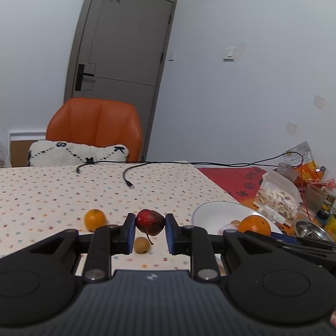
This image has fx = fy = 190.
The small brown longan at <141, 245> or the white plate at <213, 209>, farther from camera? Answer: The white plate
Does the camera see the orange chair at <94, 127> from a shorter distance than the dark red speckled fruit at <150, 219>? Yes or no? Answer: No
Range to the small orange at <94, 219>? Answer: About 29.2cm
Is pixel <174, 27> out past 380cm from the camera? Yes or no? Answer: No
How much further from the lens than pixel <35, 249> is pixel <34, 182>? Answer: About 31.2cm
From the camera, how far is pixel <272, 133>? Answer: About 89.6cm
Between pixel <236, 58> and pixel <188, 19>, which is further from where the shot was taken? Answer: Pixel <188, 19>
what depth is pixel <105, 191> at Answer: About 42.7cm
